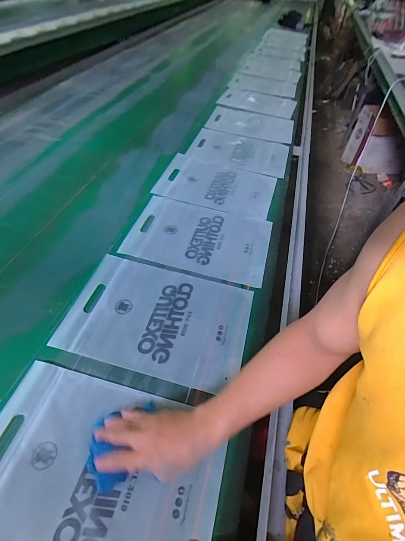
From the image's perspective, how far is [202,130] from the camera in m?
1.13

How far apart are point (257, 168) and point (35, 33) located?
1.83 m

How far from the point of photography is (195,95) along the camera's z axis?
1243 millimetres

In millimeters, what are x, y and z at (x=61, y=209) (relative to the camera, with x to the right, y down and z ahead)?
(-404, -173, 814)

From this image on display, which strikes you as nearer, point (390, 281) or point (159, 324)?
point (390, 281)

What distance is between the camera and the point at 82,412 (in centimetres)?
47.7

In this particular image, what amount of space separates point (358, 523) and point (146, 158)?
1.03 metres

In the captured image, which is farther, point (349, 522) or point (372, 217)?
point (372, 217)

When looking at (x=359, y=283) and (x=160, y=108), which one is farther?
(x=160, y=108)

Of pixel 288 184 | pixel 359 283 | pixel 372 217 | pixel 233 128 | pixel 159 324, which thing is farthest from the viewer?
pixel 372 217

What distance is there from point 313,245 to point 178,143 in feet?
4.32

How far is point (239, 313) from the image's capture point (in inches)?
24.48

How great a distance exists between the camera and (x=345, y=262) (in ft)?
6.27

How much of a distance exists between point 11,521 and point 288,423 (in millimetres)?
429

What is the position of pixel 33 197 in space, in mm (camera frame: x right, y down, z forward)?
(-494, -212, 831)

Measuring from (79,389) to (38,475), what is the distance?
12.4 centimetres

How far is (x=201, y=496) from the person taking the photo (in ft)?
1.36

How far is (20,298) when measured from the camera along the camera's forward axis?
0.61m

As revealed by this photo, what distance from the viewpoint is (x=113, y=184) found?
2.876 ft

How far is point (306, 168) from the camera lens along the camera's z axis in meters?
1.12

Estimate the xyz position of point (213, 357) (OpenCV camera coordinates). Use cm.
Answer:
(2.1, 17.0, 55.5)

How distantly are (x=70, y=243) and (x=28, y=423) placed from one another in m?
0.42

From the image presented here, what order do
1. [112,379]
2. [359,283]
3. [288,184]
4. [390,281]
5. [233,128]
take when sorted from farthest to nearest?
1. [233,128]
2. [288,184]
3. [112,379]
4. [359,283]
5. [390,281]
